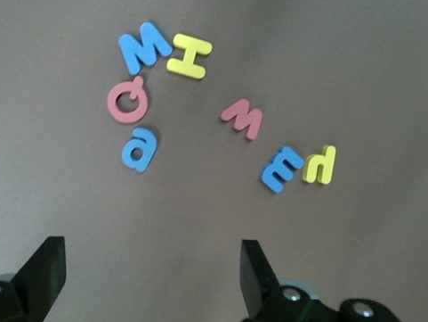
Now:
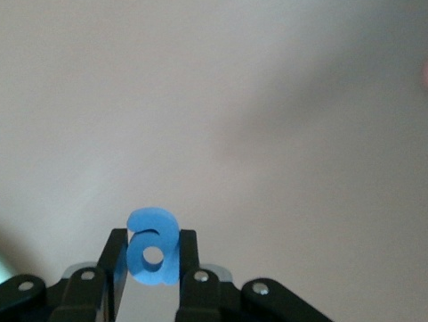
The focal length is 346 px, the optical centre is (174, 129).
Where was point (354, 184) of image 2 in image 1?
[56, 224]
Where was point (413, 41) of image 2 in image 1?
[83, 83]
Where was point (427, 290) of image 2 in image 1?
[141, 308]
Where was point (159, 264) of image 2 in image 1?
moved
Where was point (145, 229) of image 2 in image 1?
moved
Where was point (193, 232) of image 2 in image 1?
on the gripper
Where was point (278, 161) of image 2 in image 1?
out of view
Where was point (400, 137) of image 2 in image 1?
[89, 173]
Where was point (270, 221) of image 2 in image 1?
out of view
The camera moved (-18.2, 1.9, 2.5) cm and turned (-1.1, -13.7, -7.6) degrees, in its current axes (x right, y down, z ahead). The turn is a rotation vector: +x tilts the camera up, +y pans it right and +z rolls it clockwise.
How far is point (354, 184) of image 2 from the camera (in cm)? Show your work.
Match in image 1: (56, 224)
Lens distortion: small
Without the rotation = (56, 224) rotated by (1.1, 13.7, 7.6) degrees = (133, 202)
Parallax in x = 133 − 354 = -221 px
Pixels from centre = 133 − 174 = -41 px
Depth = (focal length × move right − pixels from centre × move ahead) ÷ parallax = (346 × (-18.2) − (-41) × 2.5) ÷ (-221) = (-6297.2 − (-102.5)) ÷ (-221) = -6194.7 ÷ (-221) = 28.0 cm
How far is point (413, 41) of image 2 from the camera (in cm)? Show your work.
Match in image 1: (83, 83)
Lens distortion: small
Without the rotation = (83, 83) rotated by (1.1, 13.7, 7.6) degrees = (174, 72)
Parallax in x = 174 − 413 = -239 px
Pixels from centre = 174 − 174 = 0 px
Depth = (focal length × move right − pixels from centre × move ahead) ÷ parallax = (346 × (-18.2) − 0 × 2.5) ÷ (-239) = (-6297.2 − 0) ÷ (-239) = -6297.2 ÷ (-239) = 26.3 cm
